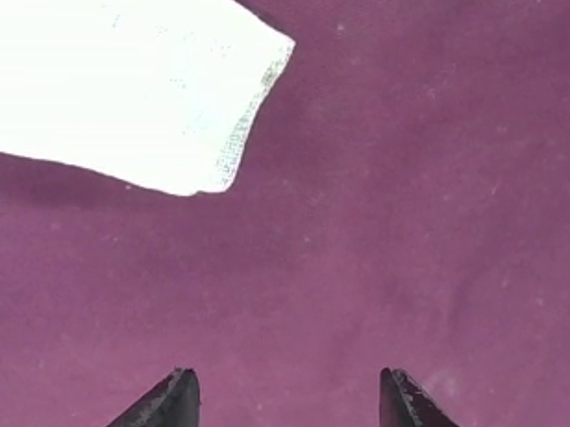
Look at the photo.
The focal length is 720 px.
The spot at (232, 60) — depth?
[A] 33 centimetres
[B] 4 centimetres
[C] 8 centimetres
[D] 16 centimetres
[D]

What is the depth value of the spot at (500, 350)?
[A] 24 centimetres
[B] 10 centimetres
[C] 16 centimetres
[A]

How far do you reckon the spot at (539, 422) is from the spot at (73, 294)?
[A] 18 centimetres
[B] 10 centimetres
[A]

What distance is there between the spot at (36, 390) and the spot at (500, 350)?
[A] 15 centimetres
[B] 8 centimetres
[A]

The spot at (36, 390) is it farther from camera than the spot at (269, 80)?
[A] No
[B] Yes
[B]

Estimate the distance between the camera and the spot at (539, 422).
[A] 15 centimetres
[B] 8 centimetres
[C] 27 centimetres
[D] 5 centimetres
[C]

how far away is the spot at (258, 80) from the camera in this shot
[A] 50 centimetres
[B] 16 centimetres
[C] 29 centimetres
[B]

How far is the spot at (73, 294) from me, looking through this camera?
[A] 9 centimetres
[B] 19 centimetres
[B]

